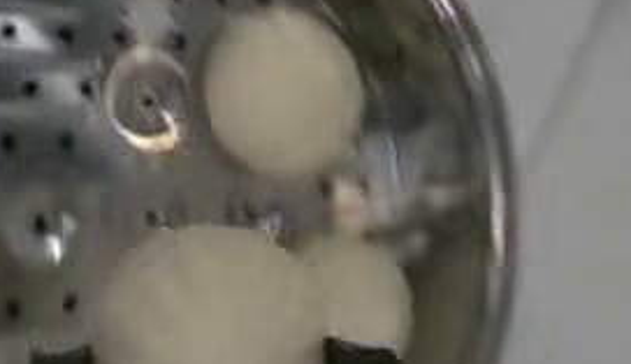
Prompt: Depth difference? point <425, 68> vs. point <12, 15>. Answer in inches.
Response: 2.6 in.

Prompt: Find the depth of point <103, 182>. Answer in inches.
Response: 13.0 in.

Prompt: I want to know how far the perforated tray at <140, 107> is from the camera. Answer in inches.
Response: 13.4 in.

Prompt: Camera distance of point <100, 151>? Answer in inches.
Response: 13.0 in.

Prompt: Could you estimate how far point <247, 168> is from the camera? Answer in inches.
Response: 14.5 in.

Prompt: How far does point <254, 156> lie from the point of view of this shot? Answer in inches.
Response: 13.6 in.

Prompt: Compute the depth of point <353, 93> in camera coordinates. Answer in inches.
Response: 13.8 in.

